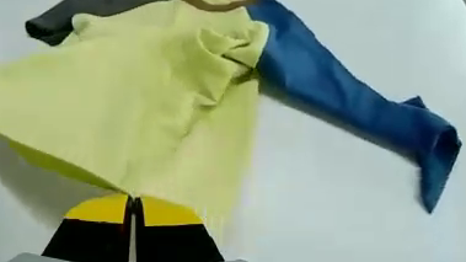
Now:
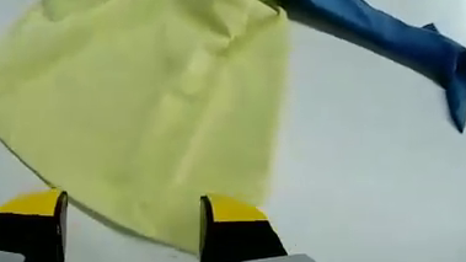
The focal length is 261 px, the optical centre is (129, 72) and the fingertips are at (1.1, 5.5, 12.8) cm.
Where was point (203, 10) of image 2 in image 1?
[185, 78]
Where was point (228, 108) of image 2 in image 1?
[195, 177]
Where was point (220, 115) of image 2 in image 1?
[187, 182]
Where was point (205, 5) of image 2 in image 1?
[188, 73]
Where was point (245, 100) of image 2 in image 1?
[211, 170]
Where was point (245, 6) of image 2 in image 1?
[225, 74]
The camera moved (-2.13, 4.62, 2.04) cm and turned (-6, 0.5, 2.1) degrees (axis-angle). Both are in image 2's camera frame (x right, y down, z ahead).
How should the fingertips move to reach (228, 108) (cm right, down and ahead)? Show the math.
In image 1: (195, 177)
Lens distortion: too large to triangulate
Depth by eye ≈ 16.8 cm
Right of the camera ≈ 6.8 cm
Down from the camera ≈ 2.5 cm
Offset = (right, down, depth) - fingertips = (6.8, 2.5, 16.8) - (1.1, 5.5, 12.8) = (5.7, -3.0, 4.0) cm
Is that point where the fingertips would close? no
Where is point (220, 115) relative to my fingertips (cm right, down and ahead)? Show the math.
In image 1: (187, 182)
Lens distortion: too large to triangulate
Depth by eye ≈ 16.7 cm
Right of the camera ≈ 6.2 cm
Down from the camera ≈ 2.8 cm
Offset = (right, down, depth) - fingertips = (6.2, 2.8, 16.7) - (1.1, 5.5, 12.8) = (5.1, -2.7, 3.9) cm
Is that point where the fingertips would close? no
